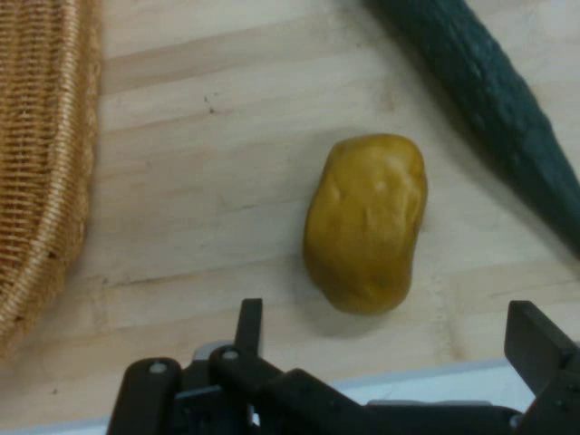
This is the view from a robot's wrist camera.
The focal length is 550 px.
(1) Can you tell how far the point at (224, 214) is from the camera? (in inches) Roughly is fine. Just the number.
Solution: 12
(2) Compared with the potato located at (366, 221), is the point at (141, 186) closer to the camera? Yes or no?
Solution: No.
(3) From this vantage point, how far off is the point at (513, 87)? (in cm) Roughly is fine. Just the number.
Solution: 27
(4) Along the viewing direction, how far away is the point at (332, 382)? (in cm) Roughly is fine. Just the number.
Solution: 29
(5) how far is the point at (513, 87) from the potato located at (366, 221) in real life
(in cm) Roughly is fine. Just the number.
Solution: 10
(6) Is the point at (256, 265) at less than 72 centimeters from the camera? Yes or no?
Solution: Yes.
